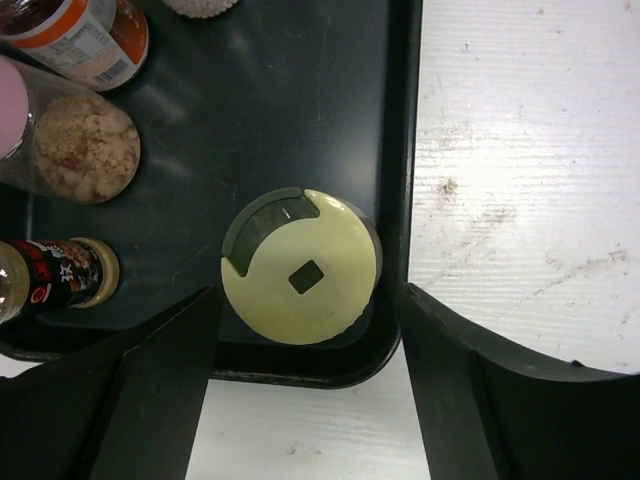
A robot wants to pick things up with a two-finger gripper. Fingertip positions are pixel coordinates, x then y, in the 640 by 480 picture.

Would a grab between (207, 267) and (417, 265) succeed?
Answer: Yes

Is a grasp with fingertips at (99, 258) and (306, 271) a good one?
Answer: No

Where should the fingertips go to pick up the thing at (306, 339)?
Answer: [[274, 174], [345, 351]]

